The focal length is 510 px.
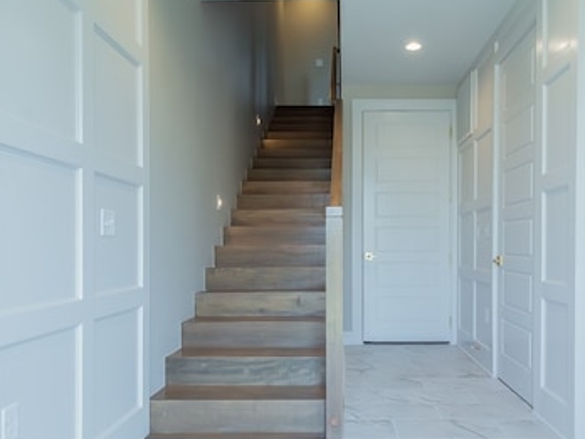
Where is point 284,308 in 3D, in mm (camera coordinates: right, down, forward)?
(-39, 600, 3408)

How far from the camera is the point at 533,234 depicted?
2800 millimetres

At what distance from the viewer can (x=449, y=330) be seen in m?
4.90

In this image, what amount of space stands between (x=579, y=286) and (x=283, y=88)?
19.8ft

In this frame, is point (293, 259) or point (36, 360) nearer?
point (36, 360)

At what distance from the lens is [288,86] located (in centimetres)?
787

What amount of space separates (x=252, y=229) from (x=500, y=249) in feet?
6.37

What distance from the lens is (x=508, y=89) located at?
339 centimetres

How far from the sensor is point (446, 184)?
4.99 metres

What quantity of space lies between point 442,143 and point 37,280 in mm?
4097

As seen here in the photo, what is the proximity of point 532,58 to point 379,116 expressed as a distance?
7.29ft

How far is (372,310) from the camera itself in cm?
501

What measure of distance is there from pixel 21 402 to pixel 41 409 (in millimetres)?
127

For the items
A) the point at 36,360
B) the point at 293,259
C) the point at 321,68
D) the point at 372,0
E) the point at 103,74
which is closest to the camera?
the point at 36,360

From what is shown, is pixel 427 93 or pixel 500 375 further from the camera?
pixel 427 93

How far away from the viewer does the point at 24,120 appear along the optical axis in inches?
69.2

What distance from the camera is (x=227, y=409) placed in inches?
104

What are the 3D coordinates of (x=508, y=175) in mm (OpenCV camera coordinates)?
(1470, -294, 3349)

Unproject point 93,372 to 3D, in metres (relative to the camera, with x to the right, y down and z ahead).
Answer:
(-0.81, 0.63, 2.16)

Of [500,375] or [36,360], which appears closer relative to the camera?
[36,360]

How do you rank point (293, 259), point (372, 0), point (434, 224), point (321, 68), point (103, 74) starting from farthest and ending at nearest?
point (321, 68), point (434, 224), point (293, 259), point (372, 0), point (103, 74)

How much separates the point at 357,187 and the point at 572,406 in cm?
315

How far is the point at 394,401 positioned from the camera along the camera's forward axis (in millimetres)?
3115
